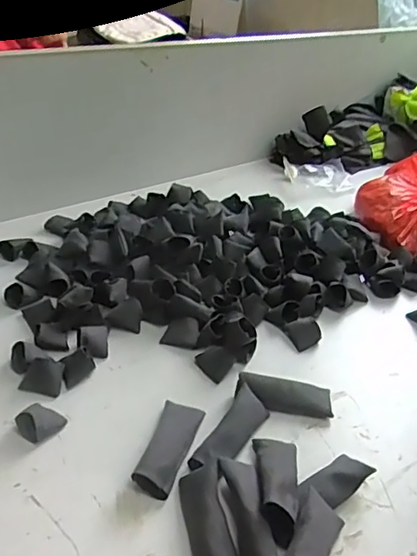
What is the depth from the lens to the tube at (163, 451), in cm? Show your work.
Edges: (186, 406), (146, 494)
Actual size across the view: about 9.3 cm
Size in pixels = sqrt((186 - 146)^2 + (494 - 406)^2) = 97 px
Focal length: about 540 px
Depth = focal length * actual size / size in pixels = 540 * 9.3 / 97 = 51.8 cm
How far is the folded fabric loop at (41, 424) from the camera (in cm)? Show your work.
Edges: (21, 436), (55, 411)
Actual size across the view: about 4.2 cm
Size in pixels = sqrt((55 - 21)^2 + (436 - 411)^2) = 42 px
Depth = focal length * actual size / size in pixels = 540 * 4.2 / 42 = 54.0 cm
